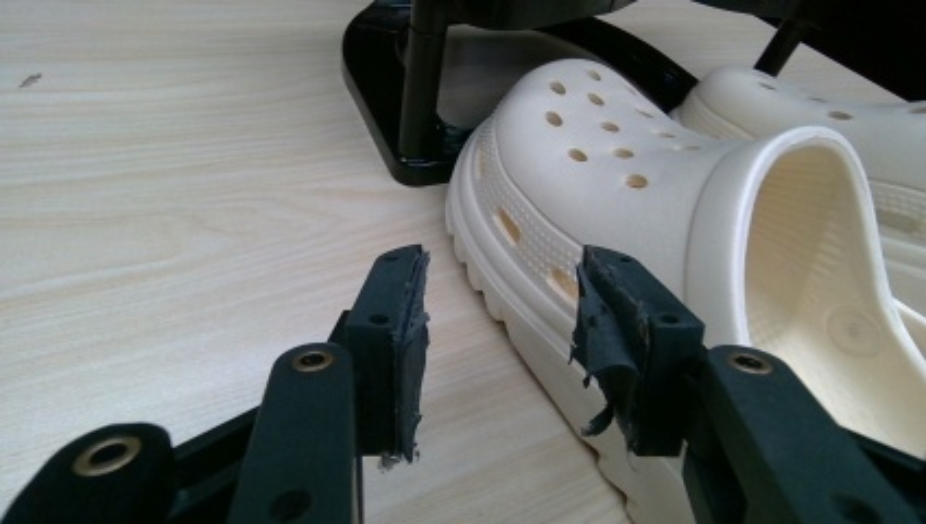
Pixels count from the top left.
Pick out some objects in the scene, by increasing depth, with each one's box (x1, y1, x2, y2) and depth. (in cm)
- black metal stand: [2, 247, 428, 524], 6.5 cm
- white clog shoe: [448, 59, 926, 524], 17.4 cm
- black metal stand: [343, 0, 694, 186], 31.6 cm

